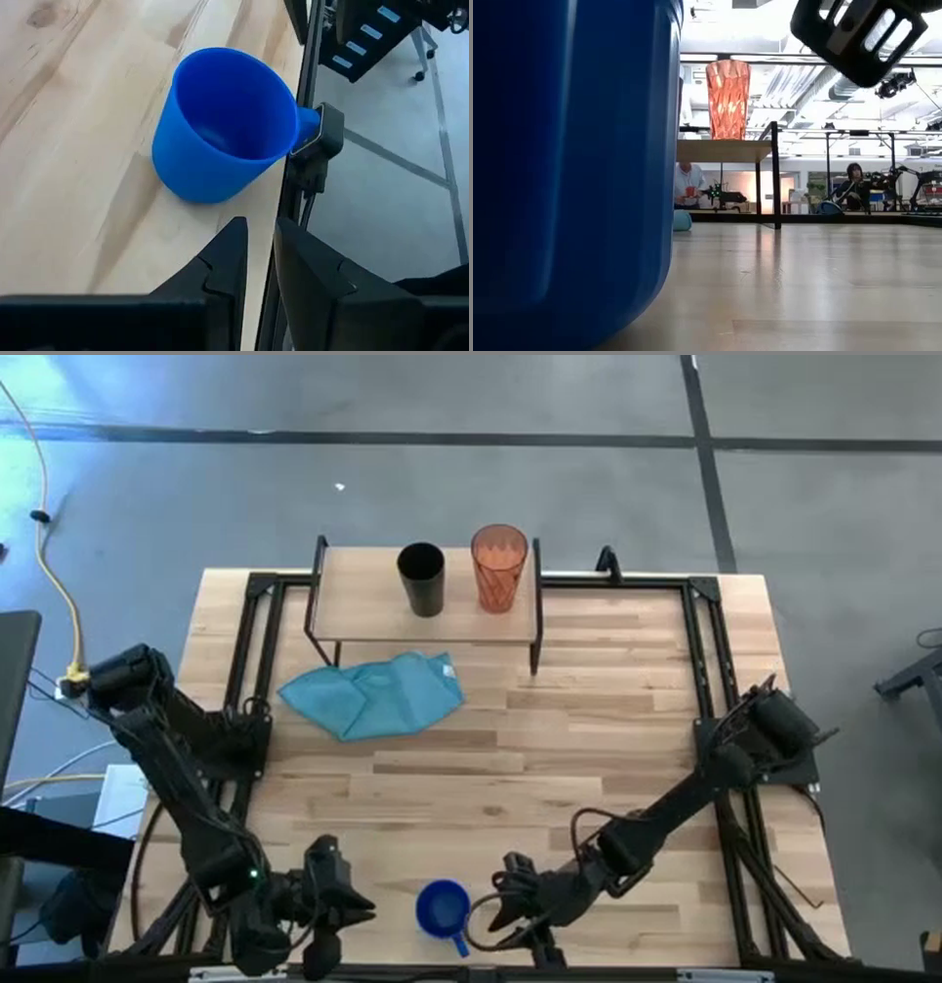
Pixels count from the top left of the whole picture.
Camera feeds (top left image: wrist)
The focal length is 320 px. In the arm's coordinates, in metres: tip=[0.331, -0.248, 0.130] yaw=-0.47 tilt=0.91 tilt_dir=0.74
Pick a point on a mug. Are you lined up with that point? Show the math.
Mug: pixel (219, 127)
Going straight down, the gripper lands at: (170, 289)
Gap right in the picture ≈ 0.025 m
Gap up in the picture ≈ 0.134 m
Picture right, in the arm's axes = (cos(yaw), sin(yaw)) = (cos(-0.47), sin(-0.47)) = (0.892, -0.453)
Picture up, in the arm's axes = (-sin(yaw), cos(yaw)) = (0.453, 0.892)
Move = gap right × picture right + gap up × picture up = 0.025 × (0.892, -0.453) + 0.134 × (0.453, 0.892) = (0.083, 0.108) m
Target = tip + move = (0.331, -0.248) + (0.083, 0.108) = (0.414, -0.140) m
Distance to move = √(0.083² + 0.108²) = 0.136 m
Lined up (within 0.02 m)? 0.136 ≥ 0.02, so no
